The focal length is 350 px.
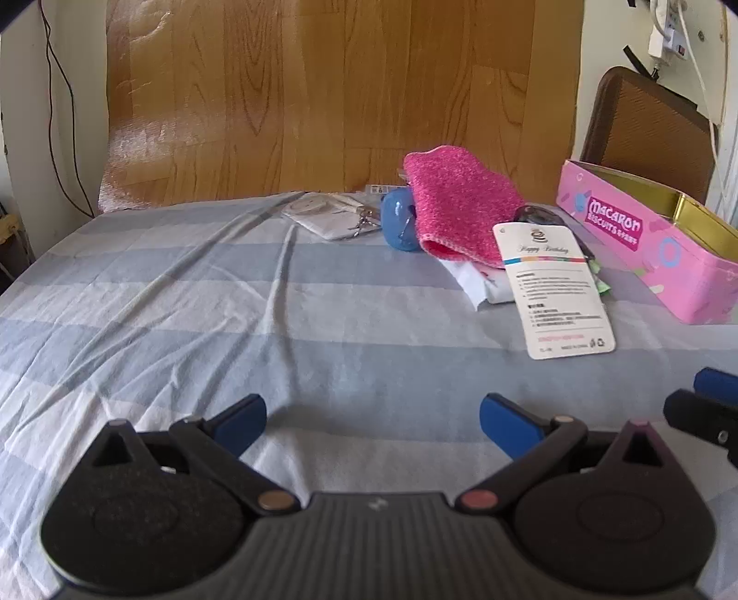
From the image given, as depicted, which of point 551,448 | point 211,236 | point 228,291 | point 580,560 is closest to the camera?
point 580,560

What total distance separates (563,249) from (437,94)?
30.2 cm

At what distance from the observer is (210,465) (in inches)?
2.64

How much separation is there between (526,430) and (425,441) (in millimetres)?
51

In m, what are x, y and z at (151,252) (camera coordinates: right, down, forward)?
(-0.213, -0.060, 0.268)

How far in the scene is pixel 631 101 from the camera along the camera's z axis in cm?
33.9

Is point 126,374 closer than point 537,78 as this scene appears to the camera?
Yes

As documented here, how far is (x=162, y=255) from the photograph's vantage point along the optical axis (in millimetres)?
263

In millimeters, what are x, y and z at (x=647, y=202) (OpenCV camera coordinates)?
(451, -191, 422)

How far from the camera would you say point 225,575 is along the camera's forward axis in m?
0.037

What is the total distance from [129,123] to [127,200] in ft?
0.418

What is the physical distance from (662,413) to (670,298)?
14.3 centimetres

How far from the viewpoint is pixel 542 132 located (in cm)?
40.8

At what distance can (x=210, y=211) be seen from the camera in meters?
0.346

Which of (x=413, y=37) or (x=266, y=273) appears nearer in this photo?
(x=266, y=273)

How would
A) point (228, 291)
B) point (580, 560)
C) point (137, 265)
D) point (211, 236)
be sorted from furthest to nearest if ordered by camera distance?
point (211, 236) → point (137, 265) → point (228, 291) → point (580, 560)

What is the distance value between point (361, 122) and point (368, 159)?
53 mm

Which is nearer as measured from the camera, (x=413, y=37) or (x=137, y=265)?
(x=137, y=265)

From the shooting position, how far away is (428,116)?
400mm

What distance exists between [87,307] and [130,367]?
0.341ft

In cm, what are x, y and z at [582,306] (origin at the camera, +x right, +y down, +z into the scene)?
(13.1, -0.7, 19.3)

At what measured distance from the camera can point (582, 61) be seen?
0.332 meters

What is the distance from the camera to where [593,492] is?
0.176 feet
